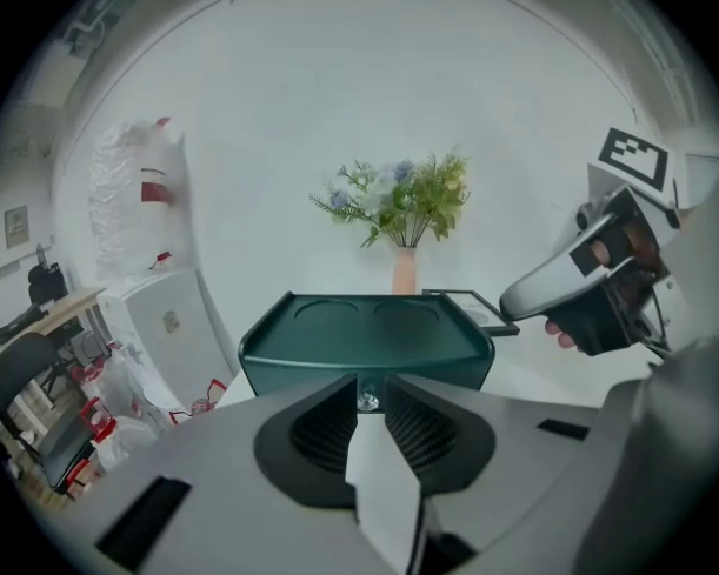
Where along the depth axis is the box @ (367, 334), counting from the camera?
Roughly 18.4 centimeters from the viewpoint.
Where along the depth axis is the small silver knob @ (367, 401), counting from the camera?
Roughly 15.0 centimeters from the viewpoint.
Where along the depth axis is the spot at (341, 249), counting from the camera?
Roughly 47.5 centimeters from the viewpoint.
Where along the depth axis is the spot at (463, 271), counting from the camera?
Roughly 48.4 centimeters from the viewpoint.
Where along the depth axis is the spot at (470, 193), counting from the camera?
Roughly 40.5 centimeters from the viewpoint.
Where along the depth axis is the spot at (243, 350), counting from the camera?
Roughly 14.2 centimeters from the viewpoint.
